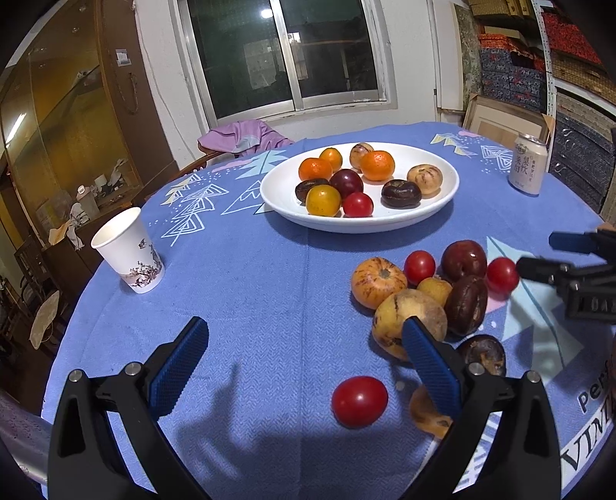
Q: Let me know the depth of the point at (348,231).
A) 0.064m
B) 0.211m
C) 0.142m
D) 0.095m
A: B)
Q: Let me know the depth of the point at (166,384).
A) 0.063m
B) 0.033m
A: A)
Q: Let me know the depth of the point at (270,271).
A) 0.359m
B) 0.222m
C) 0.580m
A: B)
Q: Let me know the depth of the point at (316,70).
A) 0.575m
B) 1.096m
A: B)
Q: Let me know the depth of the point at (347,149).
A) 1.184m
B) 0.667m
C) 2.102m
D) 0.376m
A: D)
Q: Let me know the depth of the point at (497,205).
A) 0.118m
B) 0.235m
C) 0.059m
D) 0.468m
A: B)
